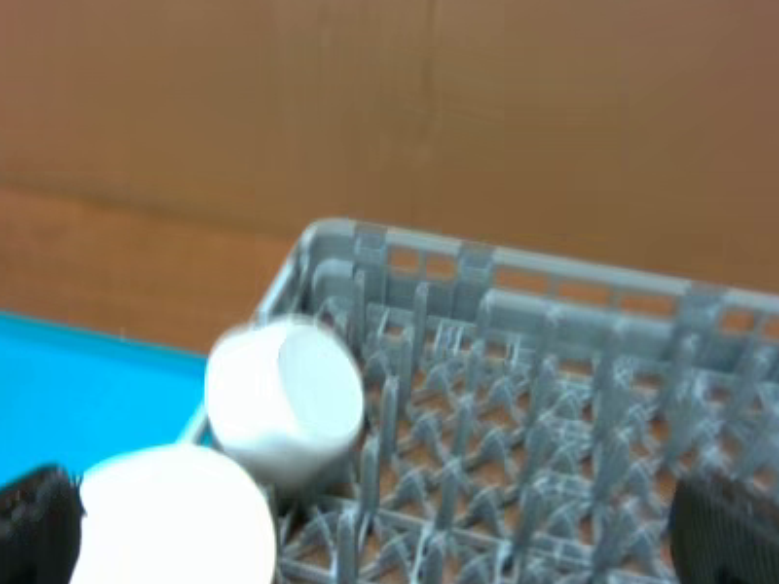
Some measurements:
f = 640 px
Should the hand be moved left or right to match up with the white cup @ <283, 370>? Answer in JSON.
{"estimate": "left"}
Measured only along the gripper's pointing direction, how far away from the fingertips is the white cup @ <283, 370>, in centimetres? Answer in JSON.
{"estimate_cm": 26.6}
